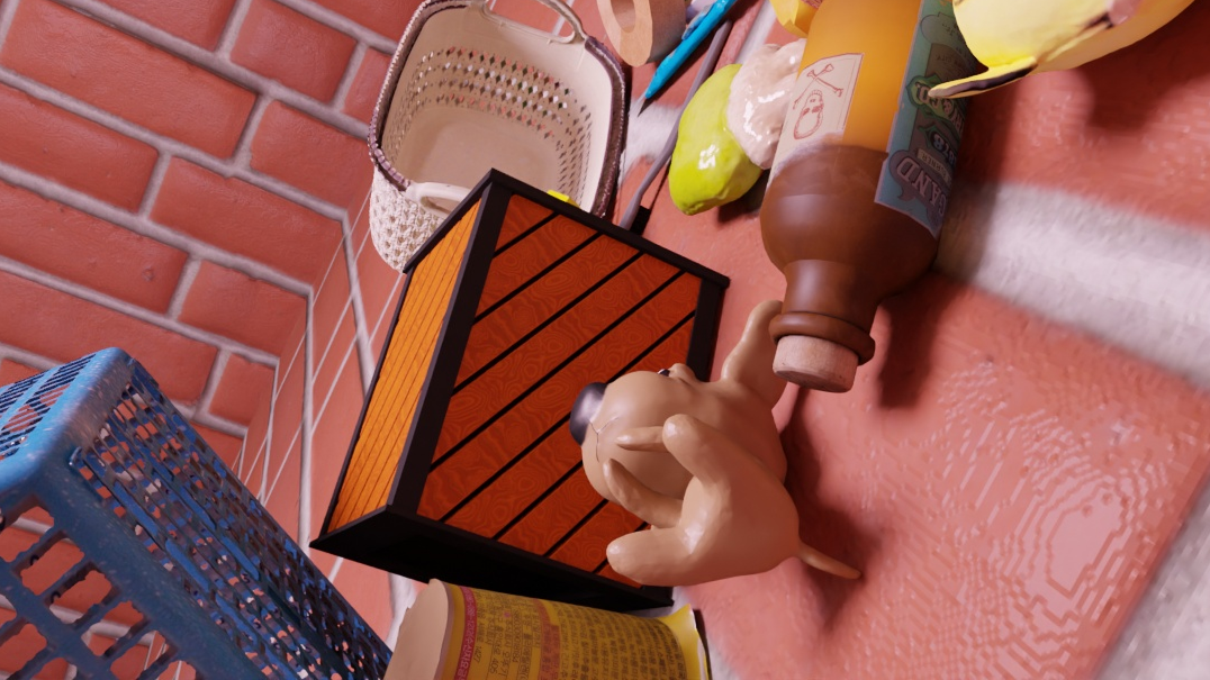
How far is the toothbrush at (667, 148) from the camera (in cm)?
68.7
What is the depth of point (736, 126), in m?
0.531
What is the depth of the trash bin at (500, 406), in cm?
54.0
